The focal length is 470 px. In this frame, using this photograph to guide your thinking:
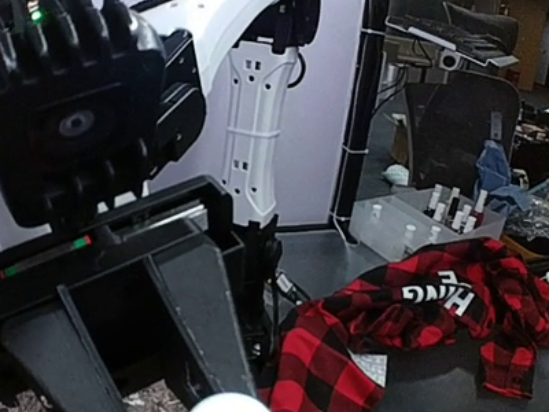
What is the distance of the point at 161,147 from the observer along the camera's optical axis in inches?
9.05

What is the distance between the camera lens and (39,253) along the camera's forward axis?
12.6 cm

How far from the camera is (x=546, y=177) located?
3.138 meters

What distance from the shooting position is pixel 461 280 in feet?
2.095

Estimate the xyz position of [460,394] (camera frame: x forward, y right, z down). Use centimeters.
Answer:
(50.2, 22.4, 22.2)

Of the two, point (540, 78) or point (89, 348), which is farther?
point (540, 78)

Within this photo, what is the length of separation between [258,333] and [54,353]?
1.520 ft

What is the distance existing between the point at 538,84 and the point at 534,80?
85 millimetres

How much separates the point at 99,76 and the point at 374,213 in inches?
29.64

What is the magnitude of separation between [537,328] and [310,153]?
45.9 cm

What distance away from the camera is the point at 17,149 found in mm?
76

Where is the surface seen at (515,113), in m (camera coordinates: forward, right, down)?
(1.526, 0.871, -0.322)

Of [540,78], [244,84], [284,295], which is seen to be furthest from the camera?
[540,78]

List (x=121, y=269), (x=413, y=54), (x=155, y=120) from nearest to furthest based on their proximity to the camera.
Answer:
(x=155, y=120)
(x=121, y=269)
(x=413, y=54)

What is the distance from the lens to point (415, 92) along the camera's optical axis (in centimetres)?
141.1

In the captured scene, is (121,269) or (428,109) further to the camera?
(428,109)

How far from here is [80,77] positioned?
71 mm

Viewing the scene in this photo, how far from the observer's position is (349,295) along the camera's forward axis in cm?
55.2

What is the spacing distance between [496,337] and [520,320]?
4.2 centimetres

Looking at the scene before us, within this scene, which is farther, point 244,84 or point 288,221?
point 288,221

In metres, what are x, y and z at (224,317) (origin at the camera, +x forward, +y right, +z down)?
(0.122, -0.013, 0.030)

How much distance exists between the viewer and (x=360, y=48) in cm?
73.0

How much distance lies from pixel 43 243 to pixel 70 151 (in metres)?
0.056
